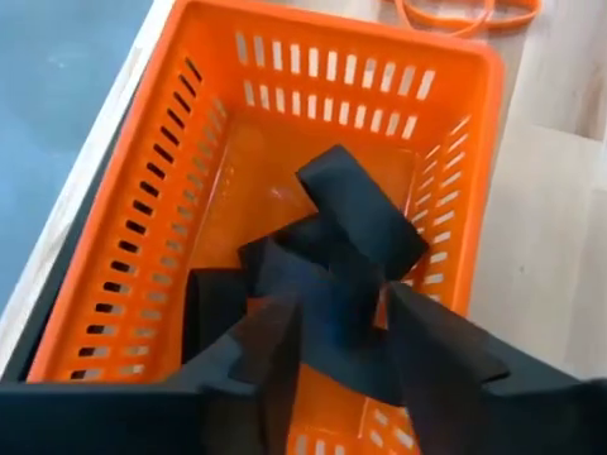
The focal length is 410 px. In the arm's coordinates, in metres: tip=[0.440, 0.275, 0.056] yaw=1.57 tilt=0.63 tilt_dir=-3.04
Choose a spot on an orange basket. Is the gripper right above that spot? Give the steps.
Orange basket: at (158, 228)
Spot straight below the gripper: (348, 308)
Gap right in the image ≈ -0.066 m
Gap up in the image ≈ 0.029 m
Image right, in the arm's axes = (cos(yaw), sin(yaw)) = (cos(1.57), sin(1.57)) = (0.001, 1.000)
Image up, in the arm's axes = (-sin(yaw), cos(yaw)) = (-1.000, 0.001)
Move = gap right × image right + gap up × image up = -0.066 × (0.001, 1.000) + 0.029 × (-1.000, 0.001) = (-0.029, -0.066) m
Goal = tip + move = (0.440, 0.275) + (-0.029, -0.066) = (0.411, 0.209) m
Length of the move = √((-0.029)² + (-0.066)²) = 0.072 m
Lined up (within 0.02 m)? 0.072 ≥ 0.02, so no
